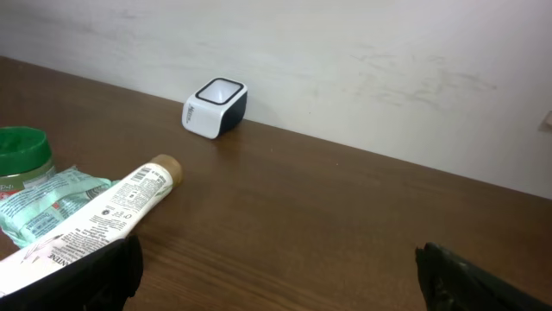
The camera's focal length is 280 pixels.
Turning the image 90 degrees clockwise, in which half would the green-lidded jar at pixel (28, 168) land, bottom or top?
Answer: Top
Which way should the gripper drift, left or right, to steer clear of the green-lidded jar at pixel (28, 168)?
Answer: Right
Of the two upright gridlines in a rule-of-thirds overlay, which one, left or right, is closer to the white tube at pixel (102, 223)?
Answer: Left
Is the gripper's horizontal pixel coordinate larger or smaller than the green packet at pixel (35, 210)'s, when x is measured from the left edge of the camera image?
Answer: Larger
